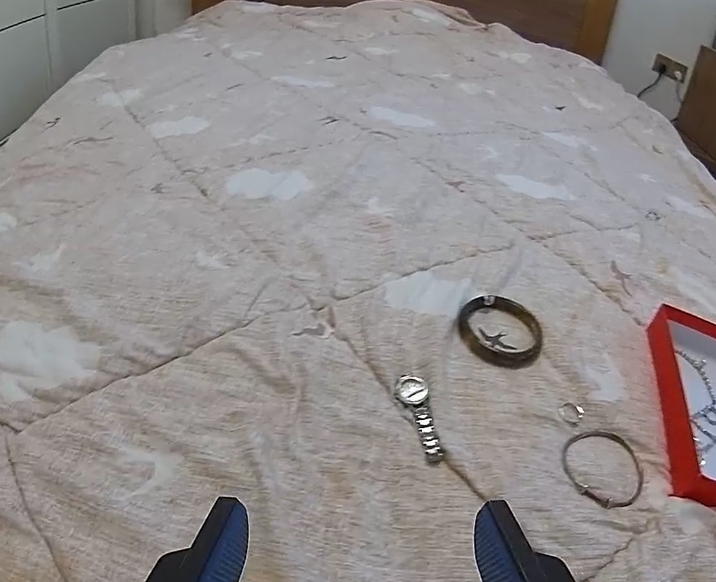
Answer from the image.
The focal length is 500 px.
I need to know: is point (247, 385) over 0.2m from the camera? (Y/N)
Y
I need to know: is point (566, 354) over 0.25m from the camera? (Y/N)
Y
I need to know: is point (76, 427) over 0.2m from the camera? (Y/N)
Y
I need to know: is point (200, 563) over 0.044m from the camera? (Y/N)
Y
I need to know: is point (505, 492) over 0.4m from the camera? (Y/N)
N
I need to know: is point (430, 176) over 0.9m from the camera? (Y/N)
N
